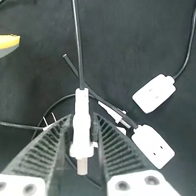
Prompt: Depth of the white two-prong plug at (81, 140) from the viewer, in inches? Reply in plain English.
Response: It's about 4.8 inches away.

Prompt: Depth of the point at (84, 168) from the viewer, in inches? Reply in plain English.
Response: It's about 5.0 inches away.

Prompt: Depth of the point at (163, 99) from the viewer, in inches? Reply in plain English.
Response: It's about 9.6 inches away.

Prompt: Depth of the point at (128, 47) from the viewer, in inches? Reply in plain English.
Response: It's about 10.5 inches away.

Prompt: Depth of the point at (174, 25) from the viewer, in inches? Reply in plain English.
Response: It's about 10.6 inches away.

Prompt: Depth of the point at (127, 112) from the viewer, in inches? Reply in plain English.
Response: It's about 10.2 inches away.

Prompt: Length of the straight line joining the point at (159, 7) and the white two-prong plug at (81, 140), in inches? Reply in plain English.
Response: It comes to 9.5 inches.

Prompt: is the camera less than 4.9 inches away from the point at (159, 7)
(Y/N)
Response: N

